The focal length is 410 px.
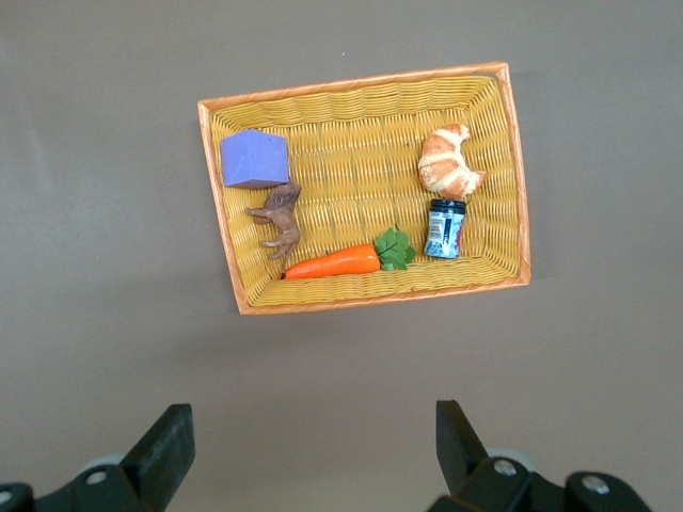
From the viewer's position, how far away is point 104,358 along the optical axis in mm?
621

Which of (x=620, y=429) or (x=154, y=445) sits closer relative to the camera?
(x=154, y=445)

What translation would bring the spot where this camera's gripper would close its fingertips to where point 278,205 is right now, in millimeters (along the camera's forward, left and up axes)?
(401, 79, 131)

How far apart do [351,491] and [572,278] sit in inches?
18.13

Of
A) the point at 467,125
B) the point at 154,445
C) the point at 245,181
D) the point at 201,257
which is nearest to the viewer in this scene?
the point at 154,445

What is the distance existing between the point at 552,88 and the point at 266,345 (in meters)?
0.55

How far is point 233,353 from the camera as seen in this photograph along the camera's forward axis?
61.5 cm

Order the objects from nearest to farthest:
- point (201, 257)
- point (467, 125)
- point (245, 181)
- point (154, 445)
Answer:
point (154, 445)
point (245, 181)
point (467, 125)
point (201, 257)

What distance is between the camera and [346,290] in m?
0.57

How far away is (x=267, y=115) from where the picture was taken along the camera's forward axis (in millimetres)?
550

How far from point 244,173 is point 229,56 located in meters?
0.19

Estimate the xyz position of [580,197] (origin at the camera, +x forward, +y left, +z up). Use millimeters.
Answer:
(580, -335, 85)

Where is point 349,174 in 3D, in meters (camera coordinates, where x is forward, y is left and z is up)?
(0.586, -0.008, 0.118)

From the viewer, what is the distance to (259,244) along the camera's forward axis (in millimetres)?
595

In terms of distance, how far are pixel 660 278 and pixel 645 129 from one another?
8.39 inches

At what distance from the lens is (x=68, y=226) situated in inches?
23.73

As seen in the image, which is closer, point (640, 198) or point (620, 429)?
point (640, 198)

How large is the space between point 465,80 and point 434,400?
0.45 m

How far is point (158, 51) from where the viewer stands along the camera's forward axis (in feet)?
1.88

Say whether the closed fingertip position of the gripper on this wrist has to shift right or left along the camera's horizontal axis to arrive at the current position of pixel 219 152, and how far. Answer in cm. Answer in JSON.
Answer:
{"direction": "left", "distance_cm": 15.0}

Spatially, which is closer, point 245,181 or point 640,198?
point 245,181

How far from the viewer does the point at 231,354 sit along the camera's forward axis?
615 millimetres

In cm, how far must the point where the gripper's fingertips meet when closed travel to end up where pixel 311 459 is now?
52.9

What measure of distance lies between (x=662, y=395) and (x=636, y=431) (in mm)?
66

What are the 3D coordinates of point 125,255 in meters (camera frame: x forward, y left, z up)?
(0.606, 0.322, 0.003)

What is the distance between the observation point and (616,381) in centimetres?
60.7

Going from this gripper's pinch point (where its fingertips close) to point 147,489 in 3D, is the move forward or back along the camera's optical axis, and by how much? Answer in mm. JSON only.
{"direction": "back", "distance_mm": 50}
